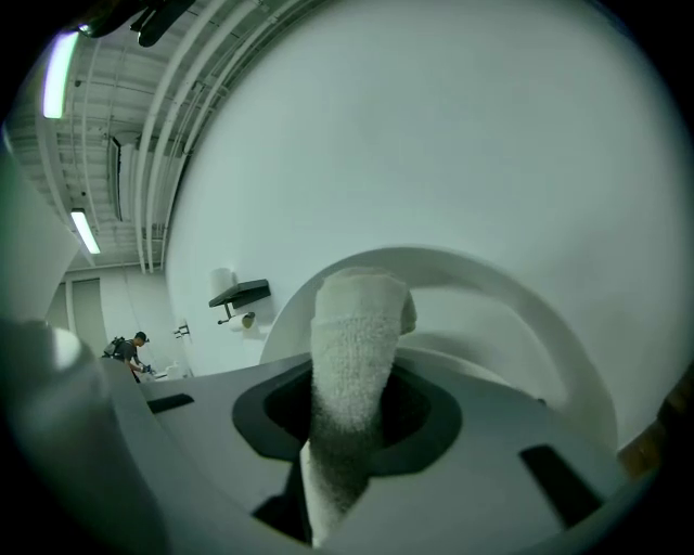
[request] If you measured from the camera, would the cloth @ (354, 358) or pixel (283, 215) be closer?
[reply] cloth @ (354, 358)
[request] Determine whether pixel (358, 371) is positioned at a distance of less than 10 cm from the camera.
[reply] yes
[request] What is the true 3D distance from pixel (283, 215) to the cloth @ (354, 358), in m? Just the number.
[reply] 0.402
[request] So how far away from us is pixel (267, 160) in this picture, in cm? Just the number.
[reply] 40.5
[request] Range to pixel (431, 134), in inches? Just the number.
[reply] 8.3
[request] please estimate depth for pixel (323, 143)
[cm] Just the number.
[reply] 31.0
